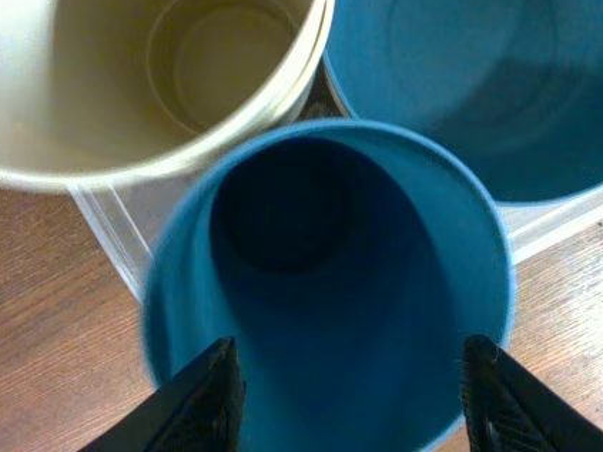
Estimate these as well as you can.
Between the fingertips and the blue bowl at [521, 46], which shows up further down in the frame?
In the frame, the fingertips appear further down.

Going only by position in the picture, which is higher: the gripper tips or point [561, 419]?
The gripper tips are higher in the picture.

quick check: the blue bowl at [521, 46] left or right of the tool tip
To line up with the blue bowl at [521, 46], the gripper must shift right.

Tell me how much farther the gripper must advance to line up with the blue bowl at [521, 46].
The remaining forward travel before the fingers are even with the blue bowl at [521, 46] is 192 millimetres.

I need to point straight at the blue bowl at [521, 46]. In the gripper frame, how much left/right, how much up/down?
In the gripper's frame, pointing the fingers straight at the blue bowl at [521, 46] calls for a shift of 90 millimetres right and 35 millimetres up.

